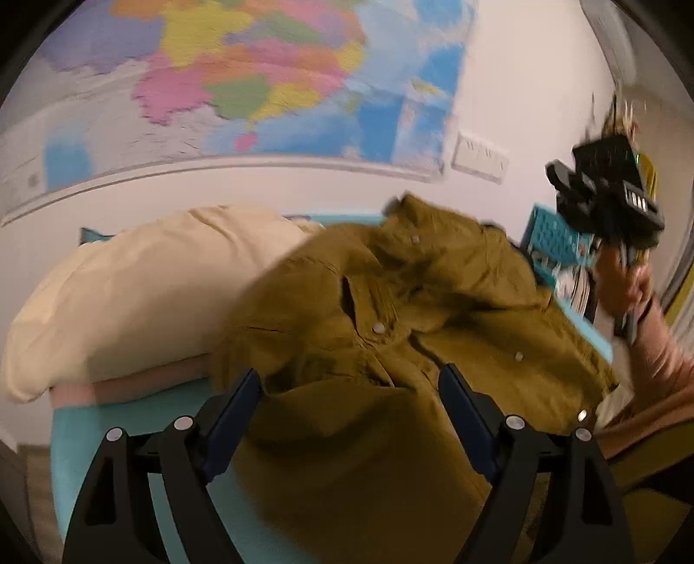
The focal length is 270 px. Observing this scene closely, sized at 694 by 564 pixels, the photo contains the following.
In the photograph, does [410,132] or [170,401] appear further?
[410,132]

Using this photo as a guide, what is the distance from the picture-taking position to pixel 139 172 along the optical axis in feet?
0.968

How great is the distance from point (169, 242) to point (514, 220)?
978mm

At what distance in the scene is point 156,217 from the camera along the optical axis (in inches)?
13.85

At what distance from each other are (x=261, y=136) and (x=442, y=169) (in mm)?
402

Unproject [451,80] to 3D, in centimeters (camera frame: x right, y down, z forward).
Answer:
(21.7, -45.0, 38.9)

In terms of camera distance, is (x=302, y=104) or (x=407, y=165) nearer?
(x=302, y=104)

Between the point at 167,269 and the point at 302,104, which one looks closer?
the point at 167,269

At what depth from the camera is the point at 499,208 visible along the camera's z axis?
0.706 metres

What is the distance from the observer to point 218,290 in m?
0.231

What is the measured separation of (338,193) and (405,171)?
15.7 cm

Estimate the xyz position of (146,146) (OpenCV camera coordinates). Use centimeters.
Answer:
(-31.8, -23.8, 28.1)

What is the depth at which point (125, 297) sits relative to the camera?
0.182m

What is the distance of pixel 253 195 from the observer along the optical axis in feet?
1.353

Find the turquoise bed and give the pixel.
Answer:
[86, 429]

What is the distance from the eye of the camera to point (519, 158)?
1.992ft

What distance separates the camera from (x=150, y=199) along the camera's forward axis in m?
0.334

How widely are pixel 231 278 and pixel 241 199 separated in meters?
0.230
